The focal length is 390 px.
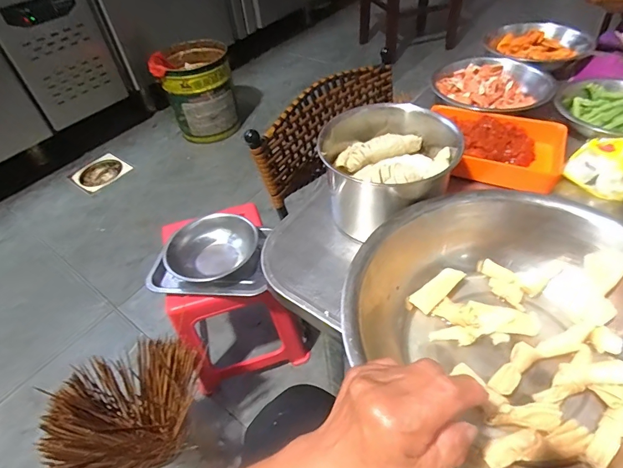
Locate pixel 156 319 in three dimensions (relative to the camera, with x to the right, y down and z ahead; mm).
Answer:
(-404, 222, 1006)

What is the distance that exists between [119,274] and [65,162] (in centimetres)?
65.5

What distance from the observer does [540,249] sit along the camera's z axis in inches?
15.82

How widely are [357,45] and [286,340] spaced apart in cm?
193.3

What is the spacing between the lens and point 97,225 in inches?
51.30

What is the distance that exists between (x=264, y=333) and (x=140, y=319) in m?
0.327

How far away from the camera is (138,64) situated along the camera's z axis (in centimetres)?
172.7

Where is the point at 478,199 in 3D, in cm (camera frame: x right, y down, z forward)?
(17.5, -3.6, 40.5)

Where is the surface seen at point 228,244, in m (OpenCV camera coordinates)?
(-0.175, 0.021, 0.809)

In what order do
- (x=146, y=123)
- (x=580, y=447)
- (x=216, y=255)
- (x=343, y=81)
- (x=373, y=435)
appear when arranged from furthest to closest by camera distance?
(x=146, y=123) → (x=216, y=255) → (x=343, y=81) → (x=580, y=447) → (x=373, y=435)

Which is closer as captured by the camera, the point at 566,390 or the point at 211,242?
the point at 566,390

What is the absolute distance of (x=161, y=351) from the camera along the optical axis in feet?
2.212

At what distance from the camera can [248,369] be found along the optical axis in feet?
2.939

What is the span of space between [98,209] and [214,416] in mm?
872

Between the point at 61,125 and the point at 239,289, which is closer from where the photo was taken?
the point at 239,289

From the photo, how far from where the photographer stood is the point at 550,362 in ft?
1.136

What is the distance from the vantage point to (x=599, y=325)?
1.151 ft

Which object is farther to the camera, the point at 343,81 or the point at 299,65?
the point at 299,65

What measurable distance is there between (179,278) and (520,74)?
2.355 ft

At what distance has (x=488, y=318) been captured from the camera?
0.379 m

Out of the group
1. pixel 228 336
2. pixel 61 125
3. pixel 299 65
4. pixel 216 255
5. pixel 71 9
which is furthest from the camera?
pixel 299 65

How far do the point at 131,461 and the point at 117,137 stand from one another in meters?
1.473

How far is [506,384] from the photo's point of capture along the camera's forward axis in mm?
331
